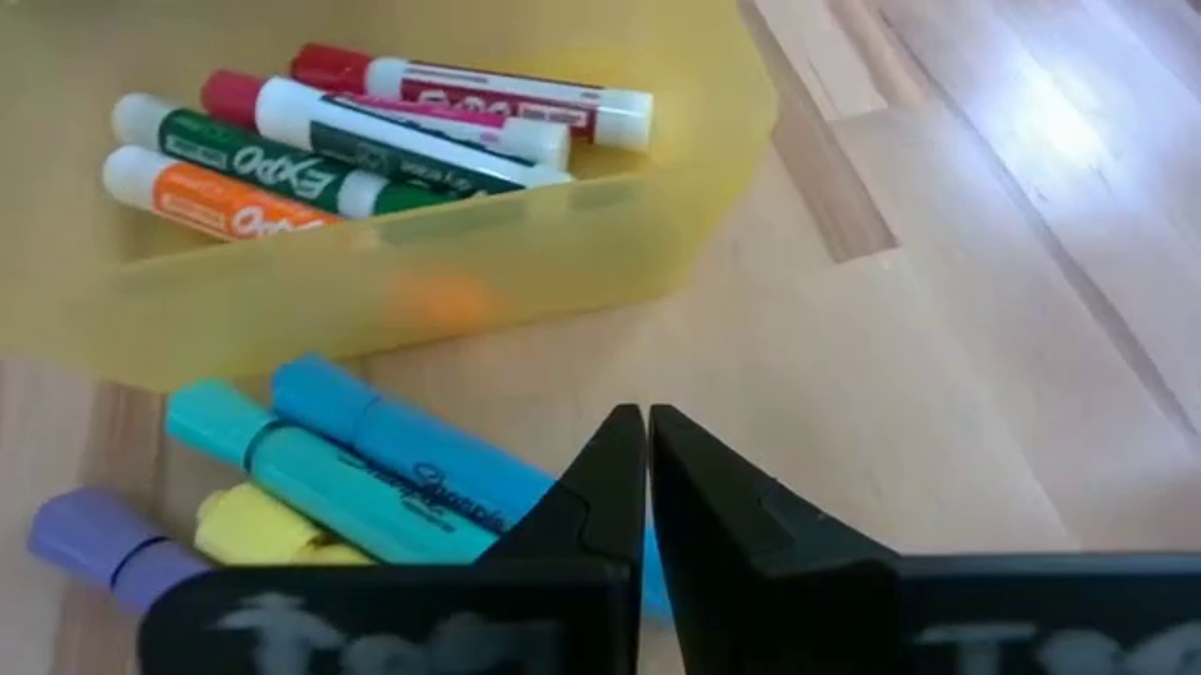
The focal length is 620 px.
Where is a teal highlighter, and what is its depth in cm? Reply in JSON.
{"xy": [334, 488], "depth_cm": 14.4}
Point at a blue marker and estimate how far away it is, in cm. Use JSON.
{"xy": [470, 477], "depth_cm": 14.6}
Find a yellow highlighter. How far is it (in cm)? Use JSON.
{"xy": [252, 533], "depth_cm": 14.4}
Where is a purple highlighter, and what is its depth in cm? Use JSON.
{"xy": [94, 537], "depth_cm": 14.4}
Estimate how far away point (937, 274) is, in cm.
18.6
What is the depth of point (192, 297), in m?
0.130
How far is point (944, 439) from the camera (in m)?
0.165
